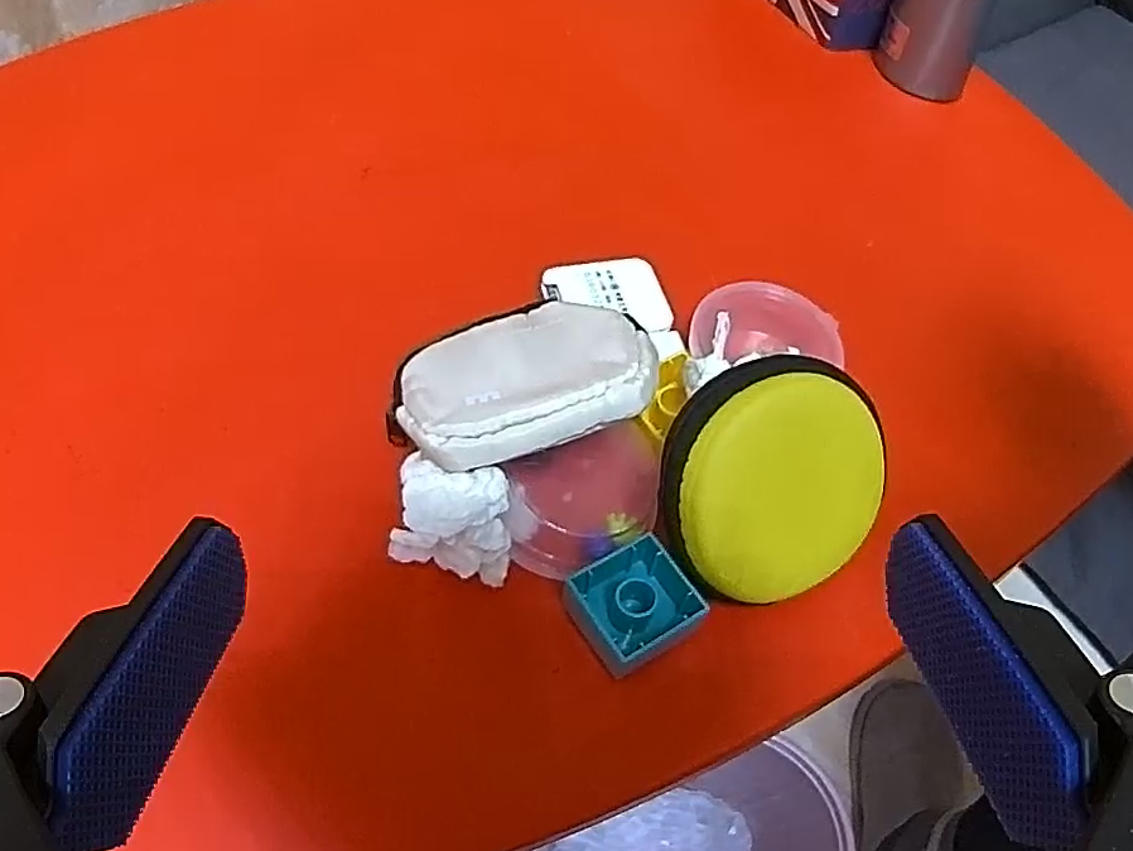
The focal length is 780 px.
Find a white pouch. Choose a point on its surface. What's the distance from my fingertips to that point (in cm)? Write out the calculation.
Where the fingertips would meet: pixel (566, 516), depth ~ 13.1 cm
White pouch: pixel (519, 384), depth ~ 23.7 cm
Ahead = object depth - fingertip depth = 23.7 - 13.1 = 10.6 cm
Right of the fingertips ~ -1.5 cm
Down from the fingertips ~ -1.3 cm
Straight-line distance = sqrt(ahead**2 + right**2 + down**2) = sqrt(10.6**2 + (-1.5)**2 + (-1.3)**2) = 10.8 cm
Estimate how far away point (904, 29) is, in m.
0.440
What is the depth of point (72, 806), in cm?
5.4
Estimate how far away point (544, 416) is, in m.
0.223
